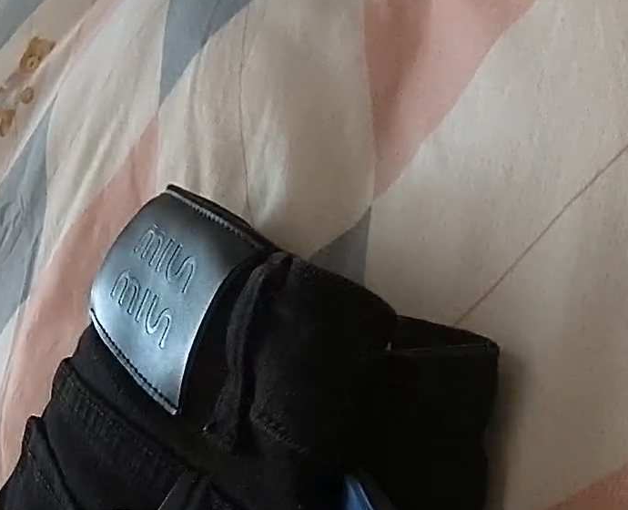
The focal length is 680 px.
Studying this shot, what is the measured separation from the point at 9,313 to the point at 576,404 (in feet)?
1.098

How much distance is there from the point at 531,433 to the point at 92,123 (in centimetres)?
30.1

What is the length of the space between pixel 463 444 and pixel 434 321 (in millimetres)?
53

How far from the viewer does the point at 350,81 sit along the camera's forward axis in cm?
25.0

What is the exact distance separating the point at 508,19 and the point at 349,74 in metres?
0.069

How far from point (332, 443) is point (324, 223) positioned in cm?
11.5

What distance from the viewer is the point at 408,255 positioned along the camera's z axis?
207 mm

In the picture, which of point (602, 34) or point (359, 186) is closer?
point (602, 34)

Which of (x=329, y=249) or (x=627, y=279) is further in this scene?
(x=329, y=249)

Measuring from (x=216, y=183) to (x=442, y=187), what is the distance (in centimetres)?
10.8

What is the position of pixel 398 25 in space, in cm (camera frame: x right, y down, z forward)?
(3.2, -8.6, 24.3)

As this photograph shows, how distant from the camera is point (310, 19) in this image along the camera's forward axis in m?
0.270

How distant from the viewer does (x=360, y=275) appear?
21.9 centimetres

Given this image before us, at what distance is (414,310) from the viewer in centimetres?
19.8

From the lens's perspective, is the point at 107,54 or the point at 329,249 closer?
the point at 329,249

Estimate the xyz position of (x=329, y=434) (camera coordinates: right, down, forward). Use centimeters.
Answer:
(0.3, 3.6, 13.4)

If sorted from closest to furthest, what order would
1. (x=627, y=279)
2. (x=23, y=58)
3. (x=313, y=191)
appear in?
(x=627, y=279) → (x=313, y=191) → (x=23, y=58)

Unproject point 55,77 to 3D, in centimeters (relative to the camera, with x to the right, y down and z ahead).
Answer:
(-17.5, -12.6, 43.7)

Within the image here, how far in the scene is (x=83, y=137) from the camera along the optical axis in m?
0.372

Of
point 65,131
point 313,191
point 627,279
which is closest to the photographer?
point 627,279

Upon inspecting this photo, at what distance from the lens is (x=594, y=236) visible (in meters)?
0.160

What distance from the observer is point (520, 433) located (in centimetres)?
15.9

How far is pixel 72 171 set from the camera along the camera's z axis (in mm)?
370
